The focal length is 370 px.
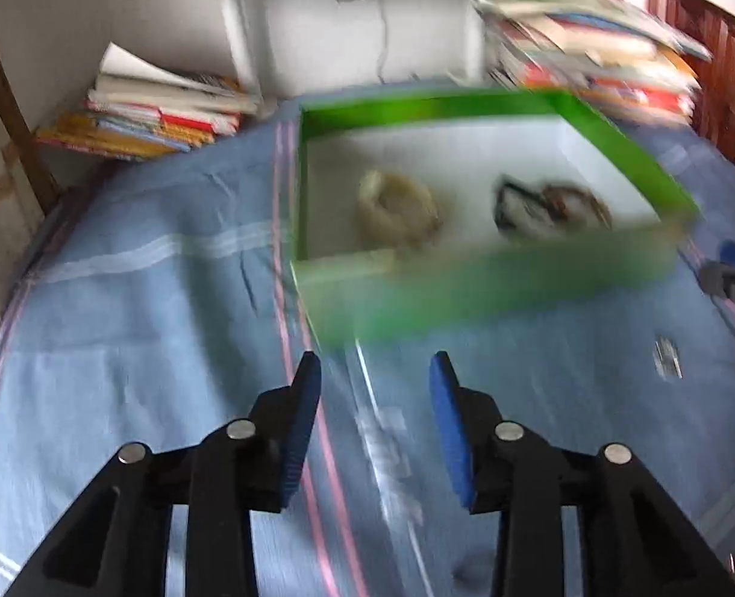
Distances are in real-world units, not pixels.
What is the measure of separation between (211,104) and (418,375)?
0.400 meters

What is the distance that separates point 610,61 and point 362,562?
1.732 feet

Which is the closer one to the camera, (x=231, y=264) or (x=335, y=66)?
(x=231, y=264)

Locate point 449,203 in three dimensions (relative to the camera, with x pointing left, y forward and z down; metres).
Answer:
(-0.070, 0.303, -0.081)

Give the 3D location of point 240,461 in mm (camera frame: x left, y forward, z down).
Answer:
(27, 71, 36)

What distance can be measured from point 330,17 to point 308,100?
141 millimetres

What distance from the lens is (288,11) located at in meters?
0.424

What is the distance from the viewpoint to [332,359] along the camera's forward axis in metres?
0.226

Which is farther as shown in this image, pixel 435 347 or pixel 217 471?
pixel 435 347

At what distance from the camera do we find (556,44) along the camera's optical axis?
312 mm

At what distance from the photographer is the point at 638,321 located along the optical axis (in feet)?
0.702

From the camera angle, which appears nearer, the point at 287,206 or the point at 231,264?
the point at 231,264

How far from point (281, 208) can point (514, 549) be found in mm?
316

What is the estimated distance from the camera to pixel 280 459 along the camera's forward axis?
2.92 inches

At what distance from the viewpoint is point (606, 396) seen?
0.187 meters

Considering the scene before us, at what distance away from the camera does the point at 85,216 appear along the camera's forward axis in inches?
14.57

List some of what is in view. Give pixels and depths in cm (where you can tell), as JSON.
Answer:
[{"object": "pale bead bracelet", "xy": [397, 204]}, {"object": "dark watch", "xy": [524, 210], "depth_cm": 28.9}, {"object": "green box", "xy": [470, 285], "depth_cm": 19.5}]

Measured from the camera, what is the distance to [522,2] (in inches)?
10.36
